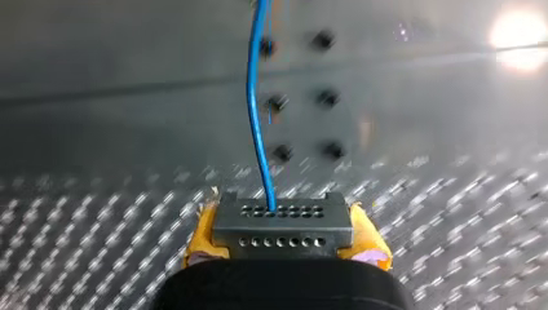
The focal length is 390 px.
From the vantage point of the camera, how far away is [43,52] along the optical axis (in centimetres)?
23.3

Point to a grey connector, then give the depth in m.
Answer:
[282,234], 0.110 m

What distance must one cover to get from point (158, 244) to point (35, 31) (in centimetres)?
15.0

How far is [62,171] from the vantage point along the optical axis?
257 millimetres

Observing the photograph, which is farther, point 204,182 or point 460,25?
point 204,182

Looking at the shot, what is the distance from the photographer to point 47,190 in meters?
0.265

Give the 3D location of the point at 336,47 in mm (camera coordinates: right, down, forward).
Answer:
(31, -61, 201)

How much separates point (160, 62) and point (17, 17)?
0.092 m

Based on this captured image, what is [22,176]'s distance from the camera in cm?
26.5

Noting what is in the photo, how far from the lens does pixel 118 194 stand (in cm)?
25.5

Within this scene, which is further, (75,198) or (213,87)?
(75,198)

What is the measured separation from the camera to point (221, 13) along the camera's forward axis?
20.7 centimetres

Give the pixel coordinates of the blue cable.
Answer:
(255, 116)

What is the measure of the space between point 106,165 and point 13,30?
0.096 meters

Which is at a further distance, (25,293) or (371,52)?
(25,293)

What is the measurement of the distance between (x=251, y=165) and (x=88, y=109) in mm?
106

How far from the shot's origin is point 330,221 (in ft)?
0.372

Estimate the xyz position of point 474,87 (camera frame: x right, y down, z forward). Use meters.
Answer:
(0.099, -0.039, 0.195)

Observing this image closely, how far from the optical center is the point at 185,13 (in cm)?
21.0
